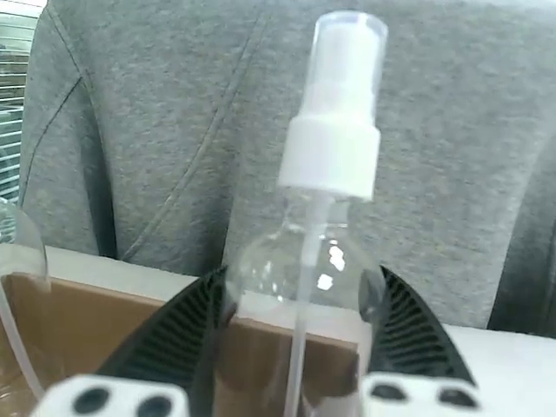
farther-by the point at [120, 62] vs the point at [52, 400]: 200 mm
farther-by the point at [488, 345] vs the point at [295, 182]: 128 mm
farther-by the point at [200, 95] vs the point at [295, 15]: 39 mm
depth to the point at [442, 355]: 84 mm
